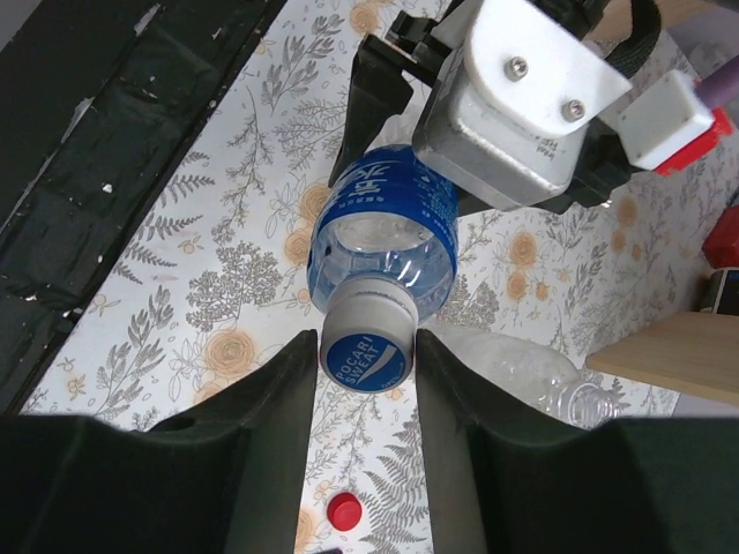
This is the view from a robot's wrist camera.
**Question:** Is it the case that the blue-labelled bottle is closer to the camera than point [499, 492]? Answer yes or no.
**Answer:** no

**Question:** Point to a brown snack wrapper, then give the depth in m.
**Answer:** not found

